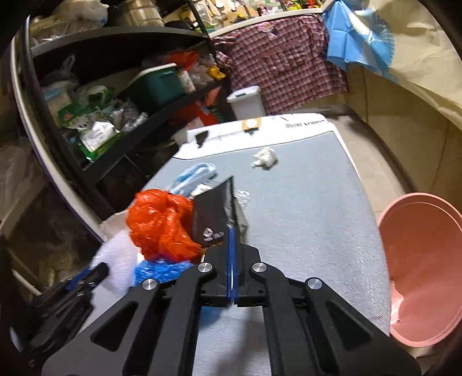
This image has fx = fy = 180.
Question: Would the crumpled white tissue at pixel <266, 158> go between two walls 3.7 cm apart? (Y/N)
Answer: N

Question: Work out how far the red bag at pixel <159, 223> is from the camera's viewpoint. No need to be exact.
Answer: It's 18 cm away.

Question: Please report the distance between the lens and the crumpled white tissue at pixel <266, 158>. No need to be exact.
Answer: Depth: 32 cm.

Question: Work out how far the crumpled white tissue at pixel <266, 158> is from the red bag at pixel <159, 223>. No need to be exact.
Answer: It comes to 22 cm.

